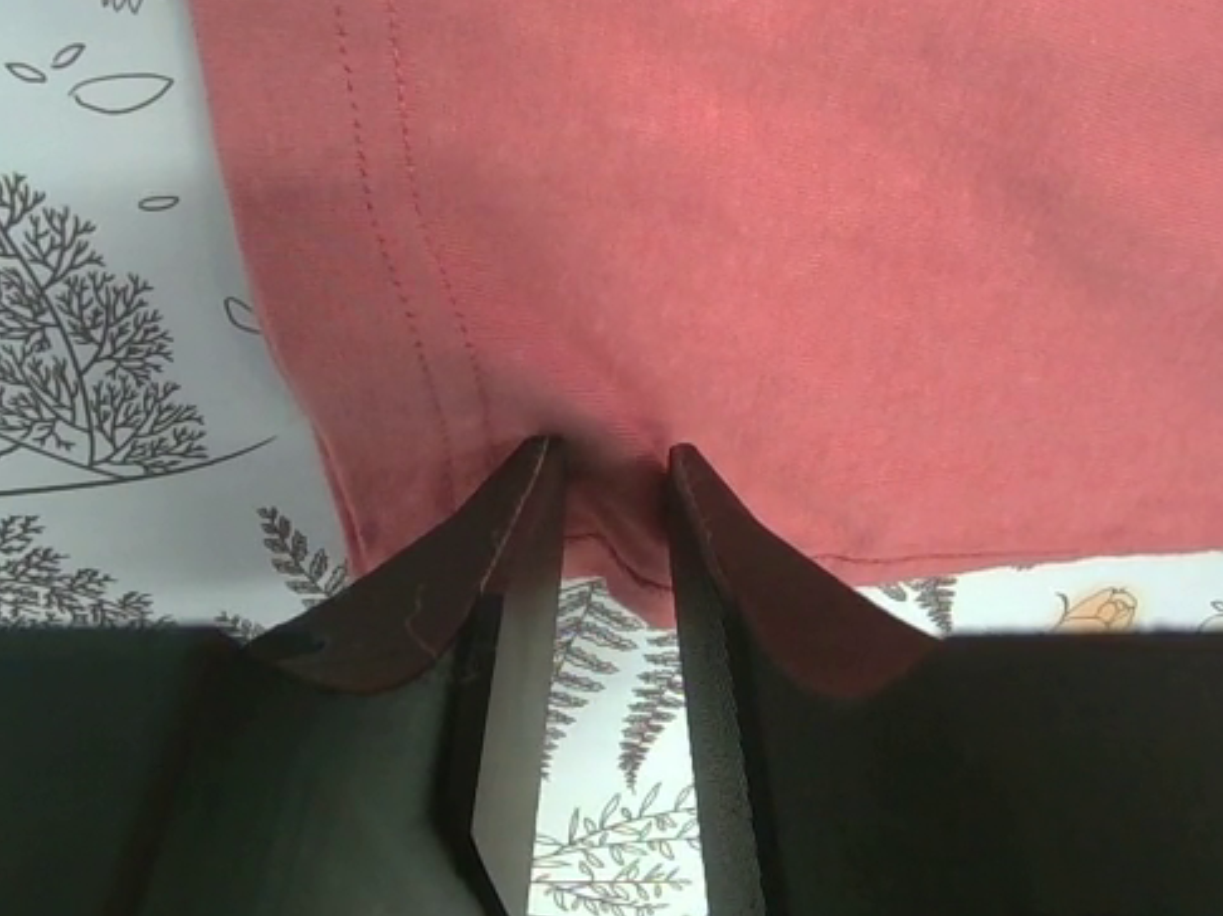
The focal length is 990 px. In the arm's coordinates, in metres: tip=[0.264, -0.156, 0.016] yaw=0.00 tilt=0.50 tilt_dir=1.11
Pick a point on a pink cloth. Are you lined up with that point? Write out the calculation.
Pink cloth: at (919, 127)
Spot straight below the gripper: (605, 458)
Gap right in the picture ≈ 0.046 m
Gap up in the picture ≈ 0.048 m
Picture right, in the arm's axes = (cos(yaw), sin(yaw)) = (cos(0.00), sin(0.00)) = (1.000, 0.000)
Picture up, in the arm's axes = (-sin(yaw), cos(yaw)) = (0.000, 1.000)
Move = gap right × picture right + gap up × picture up = 0.046 × (1.000, 0.000) + 0.048 × (0.000, 1.000) = (0.046, 0.048) m
Target = tip + move = (0.264, -0.156) + (0.046, 0.048) = (0.310, -0.108) m
Length of the move = √(0.046² + 0.048²) = 0.066 m
Lined up (within 0.02 m)? 0.066 ≥ 0.02, so no
